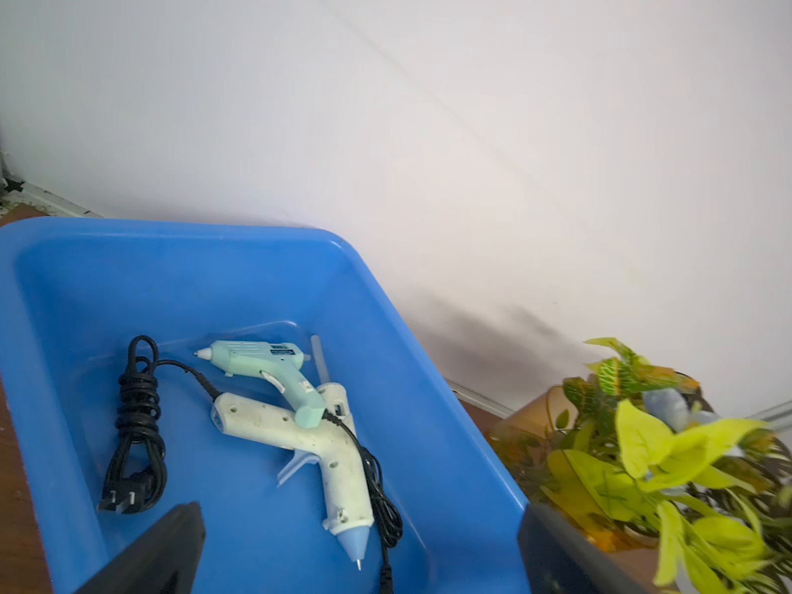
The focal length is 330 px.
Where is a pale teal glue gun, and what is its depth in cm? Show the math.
Location: (270, 362)
Opposite edges: (232, 340), (326, 405)
Apparent span = √((326 − 232)² + (405 − 340)²) = 114 px
Real span ≈ 11.9 cm
Distance from the camera = focal length × real span ÷ apparent span = 330 × 11.9 ÷ 114 = 34.4 cm
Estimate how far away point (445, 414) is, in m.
0.330
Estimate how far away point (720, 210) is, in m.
0.355
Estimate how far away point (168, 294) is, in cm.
30.0
